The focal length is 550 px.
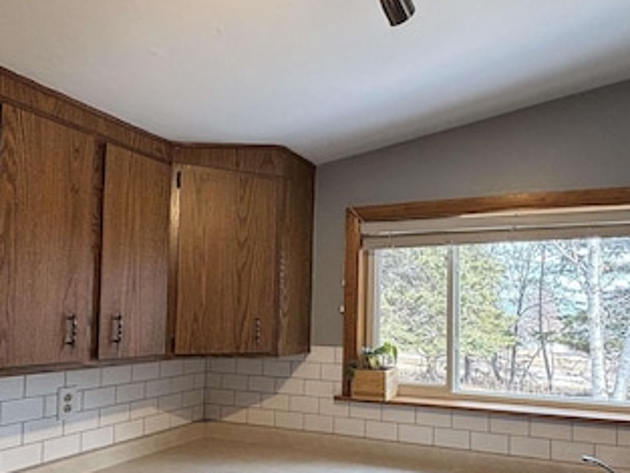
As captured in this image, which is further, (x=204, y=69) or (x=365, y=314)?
(x=365, y=314)

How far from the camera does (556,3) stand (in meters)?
1.55

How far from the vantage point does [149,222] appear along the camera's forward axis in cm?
216

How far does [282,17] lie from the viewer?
1.54m

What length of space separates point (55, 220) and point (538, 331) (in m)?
1.83

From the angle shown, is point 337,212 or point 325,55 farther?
point 337,212

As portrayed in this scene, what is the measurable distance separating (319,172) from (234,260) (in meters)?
0.65

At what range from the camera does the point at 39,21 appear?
58.8 inches

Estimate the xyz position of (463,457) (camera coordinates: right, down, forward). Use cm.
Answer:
(62, 91, 211)

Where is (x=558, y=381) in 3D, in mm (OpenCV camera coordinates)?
(1012, 601, 2113)

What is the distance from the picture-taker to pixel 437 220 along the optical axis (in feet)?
7.73

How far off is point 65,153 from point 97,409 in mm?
1006

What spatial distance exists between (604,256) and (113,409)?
2.09 meters

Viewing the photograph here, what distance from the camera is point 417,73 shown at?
1.89 m

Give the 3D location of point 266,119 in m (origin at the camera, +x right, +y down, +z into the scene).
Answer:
(-0.17, -0.43, 2.15)

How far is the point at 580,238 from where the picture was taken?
6.79ft

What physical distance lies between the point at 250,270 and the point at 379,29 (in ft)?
3.62

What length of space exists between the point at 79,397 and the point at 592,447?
1956 millimetres

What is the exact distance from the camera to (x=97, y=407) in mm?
2208

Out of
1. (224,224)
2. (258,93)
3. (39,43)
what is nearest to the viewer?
(39,43)

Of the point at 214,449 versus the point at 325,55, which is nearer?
the point at 325,55

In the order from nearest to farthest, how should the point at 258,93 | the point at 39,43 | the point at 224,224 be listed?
the point at 39,43
the point at 258,93
the point at 224,224

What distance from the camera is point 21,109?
1.74 m
